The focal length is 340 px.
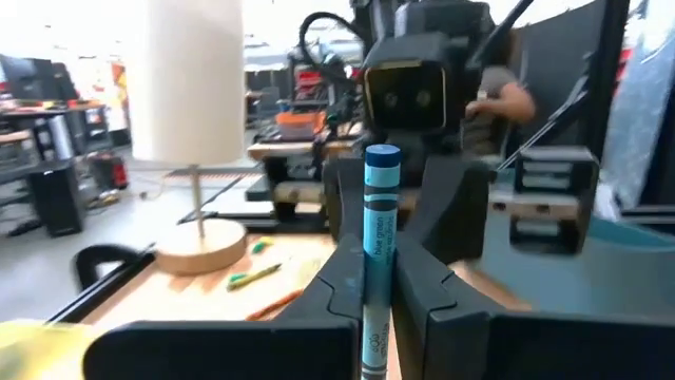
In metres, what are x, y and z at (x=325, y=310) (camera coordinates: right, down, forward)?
(-0.003, 0.021, 0.061)

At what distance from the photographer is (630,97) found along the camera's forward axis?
2.339 m

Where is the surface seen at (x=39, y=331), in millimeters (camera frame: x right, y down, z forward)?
(-274, 127, 308)

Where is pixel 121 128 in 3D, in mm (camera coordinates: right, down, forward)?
(-3478, -1028, 5406)

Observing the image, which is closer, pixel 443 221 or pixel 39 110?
pixel 443 221

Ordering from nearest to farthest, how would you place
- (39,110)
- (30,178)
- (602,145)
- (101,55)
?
(602,145), (30,178), (39,110), (101,55)

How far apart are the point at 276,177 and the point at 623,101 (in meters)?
3.088

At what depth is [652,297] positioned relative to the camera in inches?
12.55

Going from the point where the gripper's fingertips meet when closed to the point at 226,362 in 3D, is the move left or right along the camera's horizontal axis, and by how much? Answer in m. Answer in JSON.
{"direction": "left", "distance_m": 0.022}

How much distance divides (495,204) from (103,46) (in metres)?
6.359

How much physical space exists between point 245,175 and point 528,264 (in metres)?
4.484

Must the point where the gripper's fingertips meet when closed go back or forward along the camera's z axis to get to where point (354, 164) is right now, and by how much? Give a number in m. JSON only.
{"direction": "forward", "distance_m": 0.080}

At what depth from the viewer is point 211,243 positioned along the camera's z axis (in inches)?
21.60

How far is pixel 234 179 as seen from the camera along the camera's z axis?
175.11 inches

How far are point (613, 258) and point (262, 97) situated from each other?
513.0 centimetres

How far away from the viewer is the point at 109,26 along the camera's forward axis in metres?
4.972

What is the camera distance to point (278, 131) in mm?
2038

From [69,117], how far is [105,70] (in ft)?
5.627

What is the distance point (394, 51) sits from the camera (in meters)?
0.192

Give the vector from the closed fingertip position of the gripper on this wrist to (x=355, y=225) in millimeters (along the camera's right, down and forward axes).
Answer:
(-2, -4, 51)

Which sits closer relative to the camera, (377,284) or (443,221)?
(377,284)

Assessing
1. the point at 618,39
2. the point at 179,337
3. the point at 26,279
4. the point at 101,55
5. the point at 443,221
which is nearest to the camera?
the point at 179,337

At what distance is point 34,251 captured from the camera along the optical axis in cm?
266.7

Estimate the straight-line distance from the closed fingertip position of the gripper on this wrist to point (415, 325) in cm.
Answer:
4.6

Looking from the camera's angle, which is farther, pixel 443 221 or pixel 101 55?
pixel 101 55

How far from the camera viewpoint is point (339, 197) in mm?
178

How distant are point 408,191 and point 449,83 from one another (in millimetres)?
65
